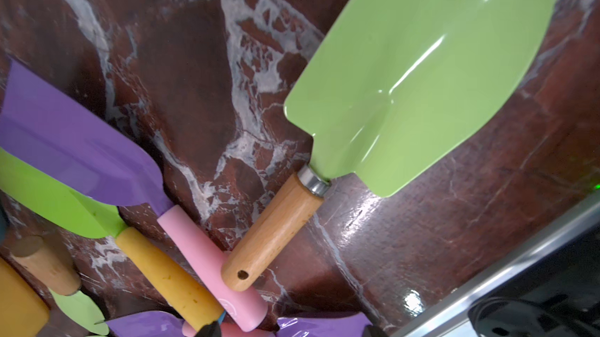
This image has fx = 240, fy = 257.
Before grasping the light green shovel seen at x=416, y=90, what lateral and vertical alignment move is needed? Roughly is fine.
Answer:
right: 5 cm, up: 8 cm
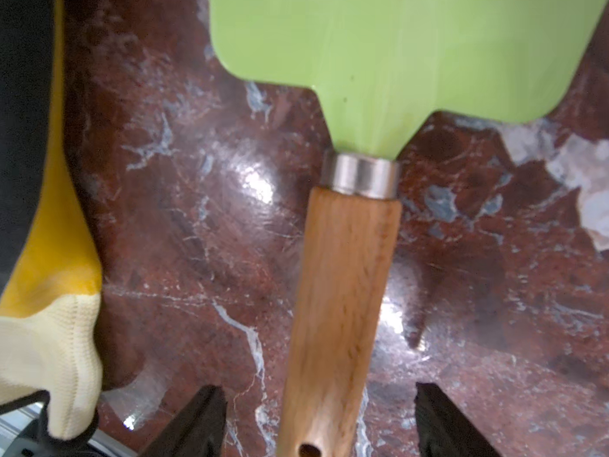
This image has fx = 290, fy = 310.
Before grasping the light green shovel seen at x=398, y=41, what lateral and vertical alignment move is needed? Roughly is fine.
Answer:
right: 2 cm, up: 9 cm
